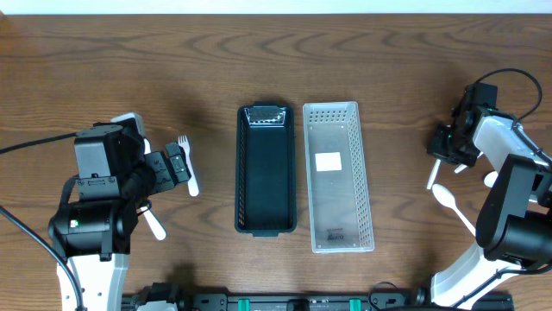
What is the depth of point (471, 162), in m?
0.843
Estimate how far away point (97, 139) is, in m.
0.468
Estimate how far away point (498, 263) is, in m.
0.525
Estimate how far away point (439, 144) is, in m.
0.855
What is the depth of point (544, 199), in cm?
51.7
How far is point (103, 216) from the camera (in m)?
0.441
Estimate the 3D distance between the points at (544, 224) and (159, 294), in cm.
59.7
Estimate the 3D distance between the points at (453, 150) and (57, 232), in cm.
72.2
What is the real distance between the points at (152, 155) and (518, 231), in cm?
50.9
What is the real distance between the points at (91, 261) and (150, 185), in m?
0.174
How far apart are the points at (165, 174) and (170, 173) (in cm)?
0.8
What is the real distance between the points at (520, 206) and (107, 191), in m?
0.508
